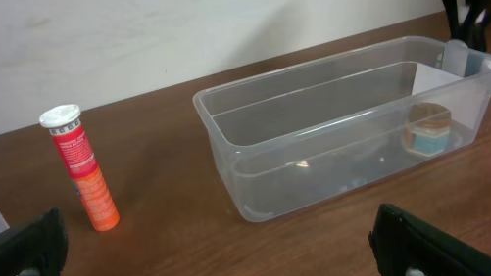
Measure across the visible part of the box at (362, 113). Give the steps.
True size ~ 15.6 cm
Edges: (342, 54), (384, 176)
Size in the image = sqrt((384 - 342)**2 + (176 - 54)**2) = 129 px
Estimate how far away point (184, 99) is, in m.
0.592
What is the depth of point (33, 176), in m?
0.443
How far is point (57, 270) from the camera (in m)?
0.091
